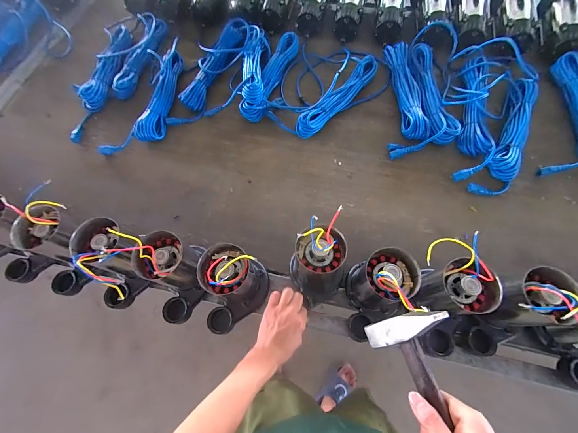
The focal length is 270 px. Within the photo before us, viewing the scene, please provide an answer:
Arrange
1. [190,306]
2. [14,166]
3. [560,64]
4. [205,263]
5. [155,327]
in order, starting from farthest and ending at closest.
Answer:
[155,327] > [14,166] > [560,64] > [190,306] > [205,263]

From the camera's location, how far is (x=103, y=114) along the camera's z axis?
86.9 centimetres

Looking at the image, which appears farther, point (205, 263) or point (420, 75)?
point (420, 75)

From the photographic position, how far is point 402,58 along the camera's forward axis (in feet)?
2.748

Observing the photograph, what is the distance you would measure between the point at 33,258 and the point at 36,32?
100.0 centimetres

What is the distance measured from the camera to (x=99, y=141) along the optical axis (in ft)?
2.842

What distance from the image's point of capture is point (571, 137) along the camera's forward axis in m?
0.757

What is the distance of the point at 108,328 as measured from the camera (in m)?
1.431

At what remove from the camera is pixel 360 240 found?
655 mm

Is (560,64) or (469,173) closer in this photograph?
(469,173)

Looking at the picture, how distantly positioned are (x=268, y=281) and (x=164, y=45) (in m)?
0.979

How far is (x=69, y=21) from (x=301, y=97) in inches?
40.03

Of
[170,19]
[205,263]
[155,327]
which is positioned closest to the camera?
[205,263]

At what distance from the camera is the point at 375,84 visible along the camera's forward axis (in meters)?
0.893

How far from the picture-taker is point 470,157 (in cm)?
72.1

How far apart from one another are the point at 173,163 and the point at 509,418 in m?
2.197

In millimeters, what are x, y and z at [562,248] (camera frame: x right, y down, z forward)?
(653, 77, 640)

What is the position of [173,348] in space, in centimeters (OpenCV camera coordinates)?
(-67.8, 77.8, 157.4)

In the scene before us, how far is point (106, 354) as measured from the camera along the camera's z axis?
148.3cm

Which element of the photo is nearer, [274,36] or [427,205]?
[427,205]

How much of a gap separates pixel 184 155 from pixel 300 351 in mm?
1058

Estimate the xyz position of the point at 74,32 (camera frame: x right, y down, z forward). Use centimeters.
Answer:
(-84.9, -73.0, 105.8)

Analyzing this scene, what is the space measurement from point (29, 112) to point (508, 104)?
5.080 ft
